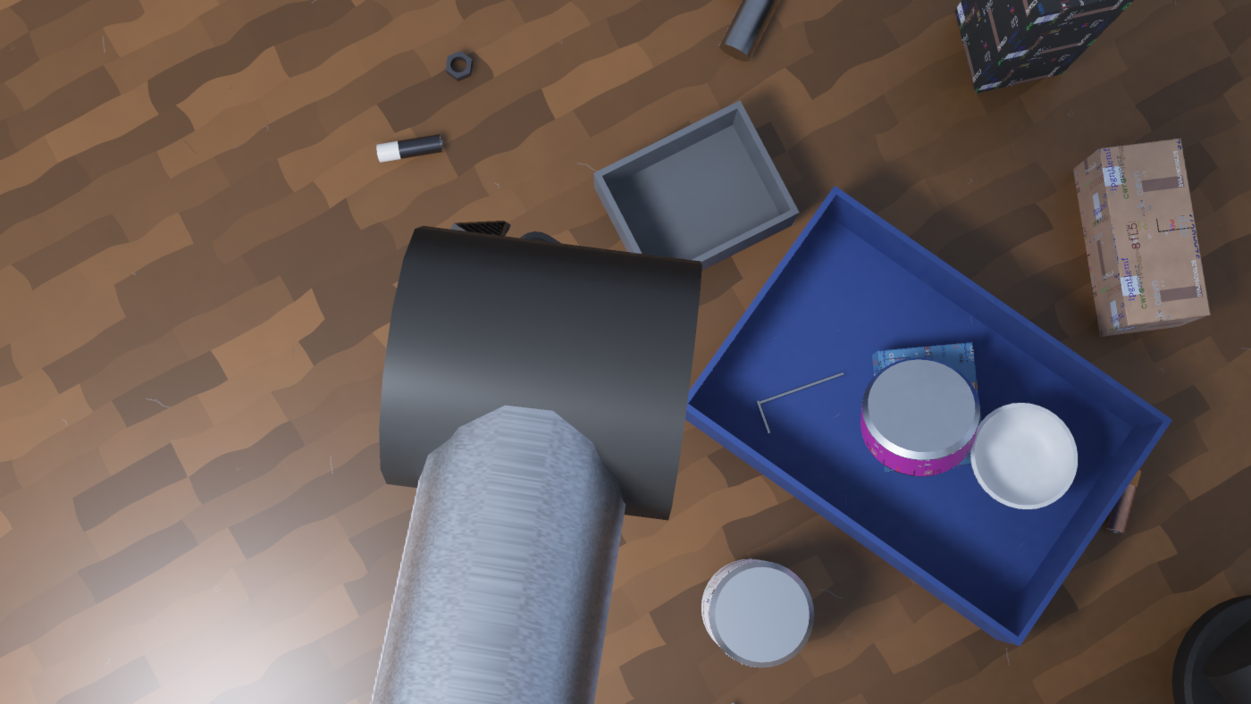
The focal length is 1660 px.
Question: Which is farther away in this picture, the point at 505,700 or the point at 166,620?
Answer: the point at 166,620

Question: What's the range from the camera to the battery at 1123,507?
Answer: 1.27 metres

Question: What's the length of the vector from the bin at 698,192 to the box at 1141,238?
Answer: 0.34 metres

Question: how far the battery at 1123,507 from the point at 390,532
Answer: 0.56 metres

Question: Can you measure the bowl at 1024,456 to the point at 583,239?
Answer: 0.38 metres

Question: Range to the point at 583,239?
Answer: 1.30 metres

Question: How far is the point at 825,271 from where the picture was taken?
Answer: 1.30 metres

